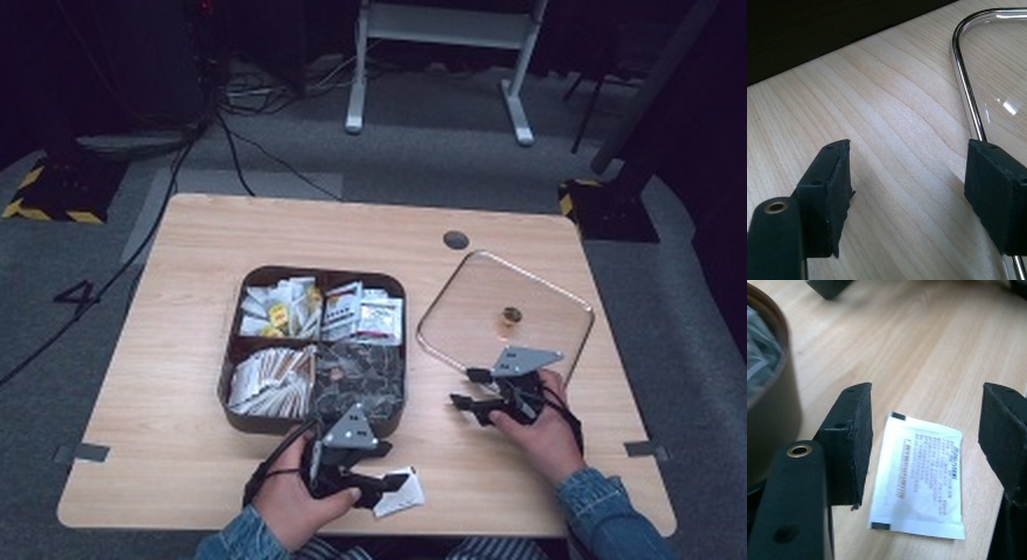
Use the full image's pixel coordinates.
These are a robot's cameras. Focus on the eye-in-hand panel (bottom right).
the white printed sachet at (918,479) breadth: 0.05 metres
